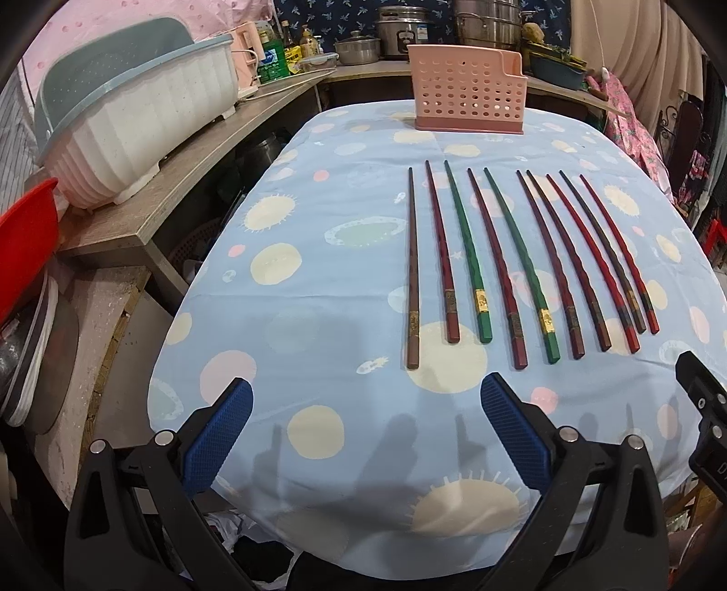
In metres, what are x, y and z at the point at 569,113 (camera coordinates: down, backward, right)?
(-0.676, -0.662, 0.764)

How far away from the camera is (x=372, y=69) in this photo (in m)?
0.699

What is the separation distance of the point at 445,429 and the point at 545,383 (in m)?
0.071

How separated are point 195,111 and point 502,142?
0.500 meters

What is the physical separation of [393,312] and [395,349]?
29mm

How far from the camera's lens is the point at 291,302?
0.212m

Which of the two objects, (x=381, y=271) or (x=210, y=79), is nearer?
(x=381, y=271)

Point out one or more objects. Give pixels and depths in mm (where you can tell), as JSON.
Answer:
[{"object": "wooden counter", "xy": [150, 213], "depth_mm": 229}, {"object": "pink perforated holder", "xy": [469, 97], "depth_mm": 323}, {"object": "pale blue dotted cloth", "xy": [317, 281], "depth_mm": 221}, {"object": "red basin", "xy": [22, 245]}]

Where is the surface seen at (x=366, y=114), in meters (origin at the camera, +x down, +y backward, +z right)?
(-0.349, -0.462, 0.005)

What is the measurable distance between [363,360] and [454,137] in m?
0.357

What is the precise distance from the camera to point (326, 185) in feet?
1.008

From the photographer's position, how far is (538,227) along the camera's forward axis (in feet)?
0.732

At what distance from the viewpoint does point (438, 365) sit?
0.166 metres

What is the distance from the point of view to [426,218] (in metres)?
0.248

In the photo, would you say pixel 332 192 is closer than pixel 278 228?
No

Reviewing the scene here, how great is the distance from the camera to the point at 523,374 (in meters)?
0.151

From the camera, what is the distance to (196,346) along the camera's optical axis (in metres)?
0.199

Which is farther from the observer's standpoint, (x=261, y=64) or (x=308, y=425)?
(x=261, y=64)
